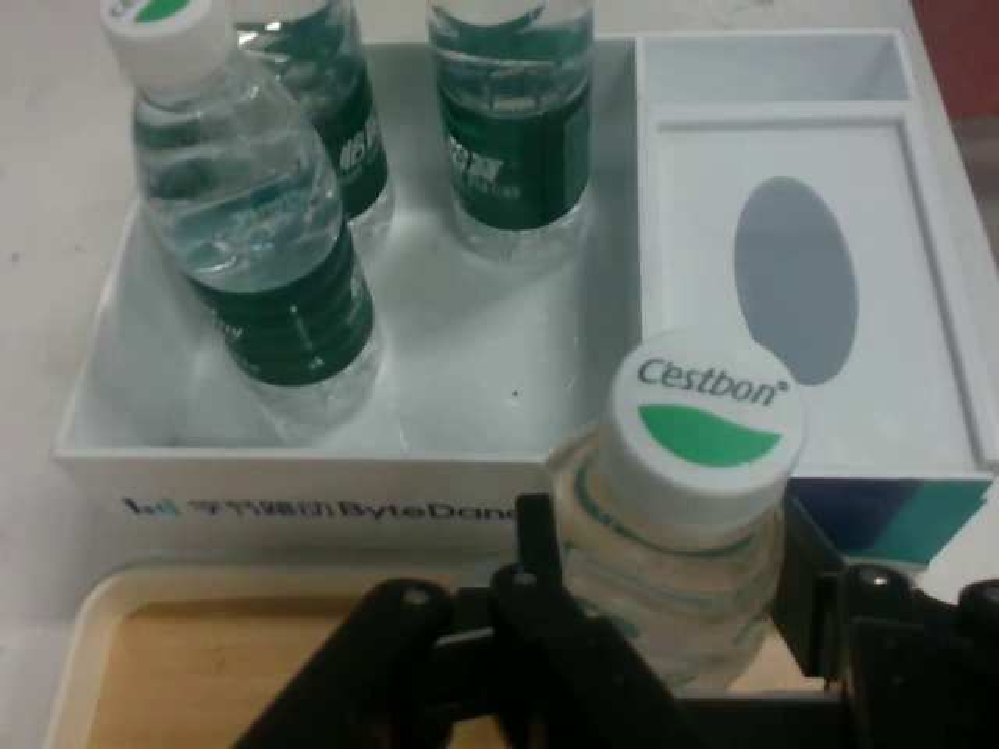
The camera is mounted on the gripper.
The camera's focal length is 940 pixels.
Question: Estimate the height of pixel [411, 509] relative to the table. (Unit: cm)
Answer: Its height is 4.4 cm.

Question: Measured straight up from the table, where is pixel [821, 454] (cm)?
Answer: It's 7.4 cm up.

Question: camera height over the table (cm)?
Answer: It's 34.7 cm up.

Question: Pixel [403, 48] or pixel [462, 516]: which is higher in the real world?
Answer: Pixel [403, 48] is higher.

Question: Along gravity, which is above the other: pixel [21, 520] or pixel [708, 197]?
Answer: Pixel [708, 197] is higher.

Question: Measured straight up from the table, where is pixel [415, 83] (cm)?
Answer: Its height is 5.9 cm.

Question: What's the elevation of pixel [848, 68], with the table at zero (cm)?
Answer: It's 6.5 cm up.

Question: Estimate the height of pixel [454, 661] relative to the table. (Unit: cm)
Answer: It's 21.7 cm up.

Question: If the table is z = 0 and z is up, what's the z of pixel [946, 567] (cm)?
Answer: Its height is 0.0 cm.

